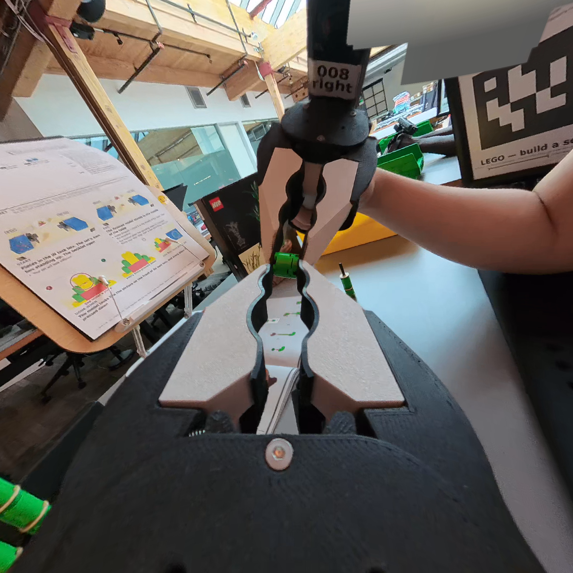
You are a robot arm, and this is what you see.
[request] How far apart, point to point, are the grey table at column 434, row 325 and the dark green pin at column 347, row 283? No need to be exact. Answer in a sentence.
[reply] The distance separating the grey table at column 434, row 325 and the dark green pin at column 347, row 283 is roughly 15 centimetres.
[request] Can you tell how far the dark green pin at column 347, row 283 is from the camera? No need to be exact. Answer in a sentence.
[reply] From the lens, the dark green pin at column 347, row 283 is about 43 centimetres away.
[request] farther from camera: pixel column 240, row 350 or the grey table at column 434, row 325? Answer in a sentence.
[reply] Ranking pixel column 240, row 350 and the grey table at column 434, row 325 by depth, the farther comes out as the grey table at column 434, row 325.
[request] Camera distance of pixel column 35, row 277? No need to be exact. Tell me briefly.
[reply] Pixel column 35, row 277 sits 36 centimetres from the camera.
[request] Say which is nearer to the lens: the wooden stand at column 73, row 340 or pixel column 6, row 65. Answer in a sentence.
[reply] The nearer to the camera, of the wooden stand at column 73, row 340 and pixel column 6, row 65, is the wooden stand at column 73, row 340.
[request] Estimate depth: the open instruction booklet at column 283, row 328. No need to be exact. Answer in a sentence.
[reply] Along the camera's viewing axis, the open instruction booklet at column 283, row 328 is 45 centimetres out.
